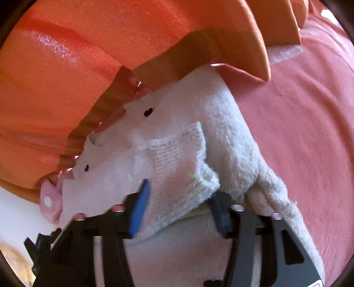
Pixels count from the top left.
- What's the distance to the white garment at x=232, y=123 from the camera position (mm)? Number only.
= 116
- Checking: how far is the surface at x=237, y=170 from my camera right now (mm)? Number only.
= 95
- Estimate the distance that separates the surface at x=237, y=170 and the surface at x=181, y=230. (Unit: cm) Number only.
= 7.6
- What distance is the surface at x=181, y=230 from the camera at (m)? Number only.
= 0.110
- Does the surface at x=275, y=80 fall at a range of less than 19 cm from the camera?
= yep
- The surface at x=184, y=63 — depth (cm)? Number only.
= 19.0
